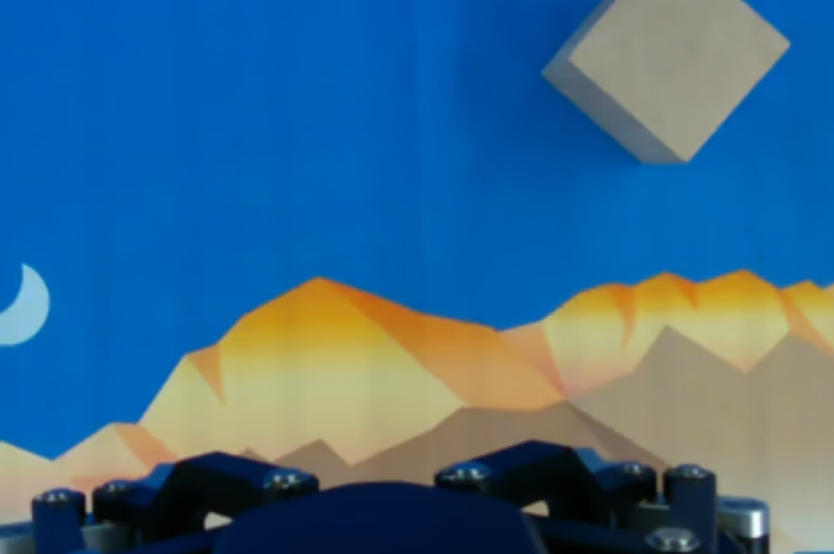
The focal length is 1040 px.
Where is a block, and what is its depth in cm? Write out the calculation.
Position in the image: (675, 49)
Endpoints: (603, 3), (729, 115)
Span in the image = √((729 − 603)² + (115 − 3)²) = 169 px
True span ≈ 6.2 cm
Depth = focal length × true span / span in the image = 1040 × 6.2 / 169 = 38.2 cm
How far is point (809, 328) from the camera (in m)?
0.448
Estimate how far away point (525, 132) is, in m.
0.446
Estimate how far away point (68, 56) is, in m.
0.444
